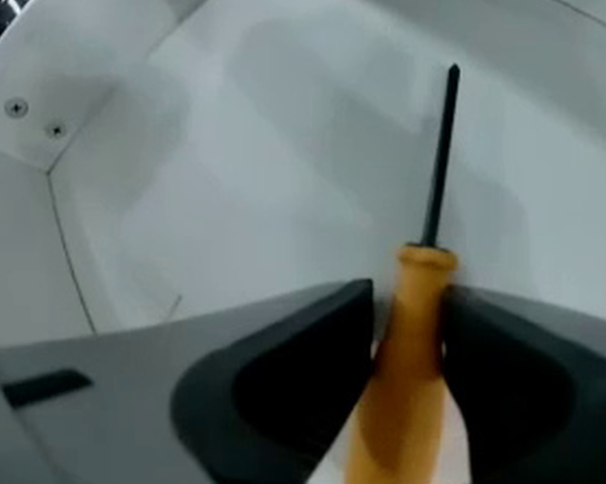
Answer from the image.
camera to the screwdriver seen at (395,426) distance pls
~115 mm.
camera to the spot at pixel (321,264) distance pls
~143 mm.
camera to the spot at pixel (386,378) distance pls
~116 mm.
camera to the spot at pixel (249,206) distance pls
~161 mm.
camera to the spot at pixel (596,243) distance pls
~95 mm.
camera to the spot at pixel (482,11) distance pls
~118 mm.
